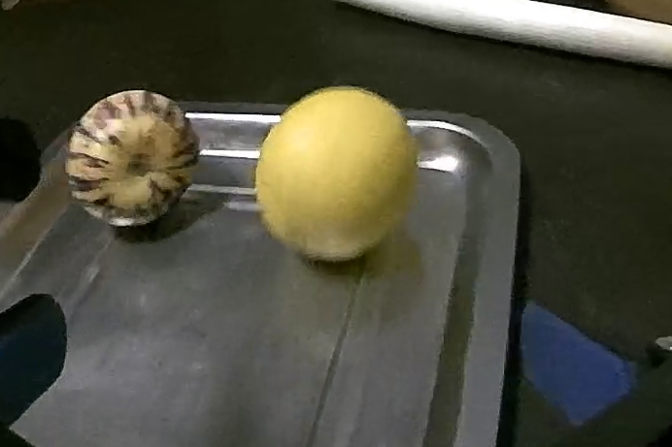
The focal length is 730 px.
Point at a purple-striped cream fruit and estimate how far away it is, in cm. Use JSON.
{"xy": [134, 170], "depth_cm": 26.6}
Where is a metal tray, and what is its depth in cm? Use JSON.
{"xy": [227, 361], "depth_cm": 22.9}
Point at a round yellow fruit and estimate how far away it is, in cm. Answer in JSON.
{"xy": [336, 172], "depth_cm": 23.1}
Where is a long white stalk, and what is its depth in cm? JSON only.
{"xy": [528, 21], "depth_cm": 35.3}
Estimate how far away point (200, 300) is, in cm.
25.4
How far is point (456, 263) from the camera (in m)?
0.248
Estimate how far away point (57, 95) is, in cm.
39.5
